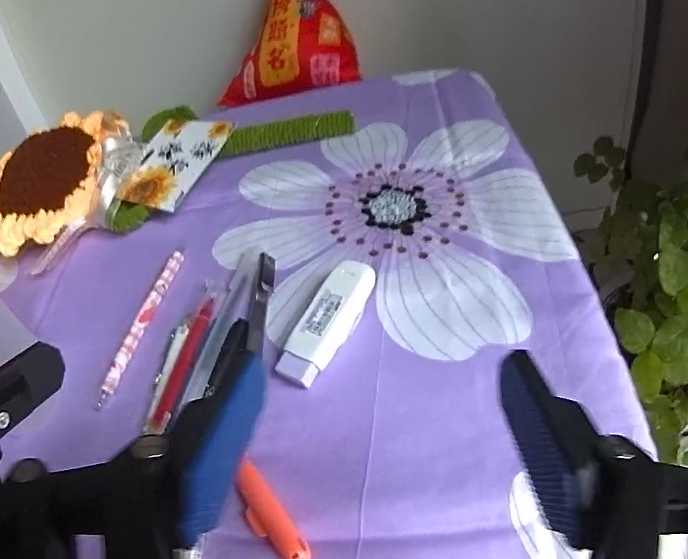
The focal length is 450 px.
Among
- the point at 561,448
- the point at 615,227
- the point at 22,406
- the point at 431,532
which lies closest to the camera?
the point at 561,448

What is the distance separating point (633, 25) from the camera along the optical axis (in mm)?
554

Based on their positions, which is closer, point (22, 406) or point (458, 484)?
point (22, 406)

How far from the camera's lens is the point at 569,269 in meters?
0.246

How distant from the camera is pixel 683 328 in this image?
38.6cm

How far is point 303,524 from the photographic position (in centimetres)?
18.7

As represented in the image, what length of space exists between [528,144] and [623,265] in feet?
0.964

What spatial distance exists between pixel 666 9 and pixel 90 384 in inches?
36.20

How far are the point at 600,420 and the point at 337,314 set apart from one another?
14.6 cm

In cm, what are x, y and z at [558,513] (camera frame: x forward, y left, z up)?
(7.2, -4.0, -4.6)

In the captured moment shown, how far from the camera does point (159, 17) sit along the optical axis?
559mm

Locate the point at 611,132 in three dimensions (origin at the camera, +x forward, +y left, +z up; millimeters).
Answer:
(718, -505, 271)

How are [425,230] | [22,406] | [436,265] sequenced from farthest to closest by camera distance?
[425,230] → [436,265] → [22,406]

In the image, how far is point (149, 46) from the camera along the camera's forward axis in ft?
1.946

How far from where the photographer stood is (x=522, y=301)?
0.241 m

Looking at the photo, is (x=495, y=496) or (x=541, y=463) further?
(x=495, y=496)

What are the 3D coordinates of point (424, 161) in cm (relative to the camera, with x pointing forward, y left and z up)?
(34.0, -6.2, 9.1)

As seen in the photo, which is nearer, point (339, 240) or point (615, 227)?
point (339, 240)

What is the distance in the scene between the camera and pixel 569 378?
0.203 m

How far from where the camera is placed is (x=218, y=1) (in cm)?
55.0

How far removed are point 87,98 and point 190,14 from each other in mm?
249

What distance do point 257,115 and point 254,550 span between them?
40.0 centimetres

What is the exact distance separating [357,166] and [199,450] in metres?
0.301
